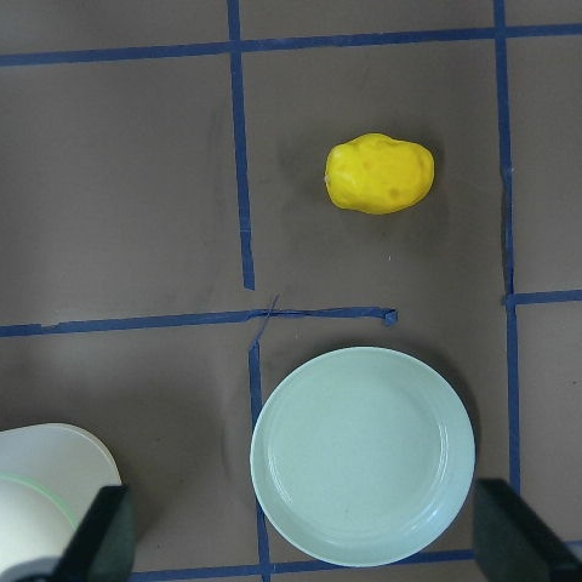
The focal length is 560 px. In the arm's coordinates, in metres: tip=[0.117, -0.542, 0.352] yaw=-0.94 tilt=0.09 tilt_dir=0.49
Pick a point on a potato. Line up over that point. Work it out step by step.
Potato: at (378, 172)
Going straight down, the gripper lands at: (267, 353)
Gap right in the picture ≈ 0.091 m
Gap up in the picture ≈ 0.150 m
Picture right, in the arm's axes = (cos(yaw), sin(yaw)) = (cos(-0.94), sin(-0.94)) = (0.590, -0.808)
Picture up, in the arm's axes = (-sin(yaw), cos(yaw)) = (0.808, 0.590)
Move = gap right · picture right + gap up · picture up = 0.091 · (0.590, -0.808) + 0.150 · (0.808, 0.590) = (0.175, 0.015) m
Goal = tip + move = (0.117, -0.542) + (0.175, 0.015) = (0.292, -0.527) m
Distance to move = √(0.175² + 0.015²) = 0.176 m
Already lined up (within 0.02 m)? 0.176 ≥ 0.02, so no
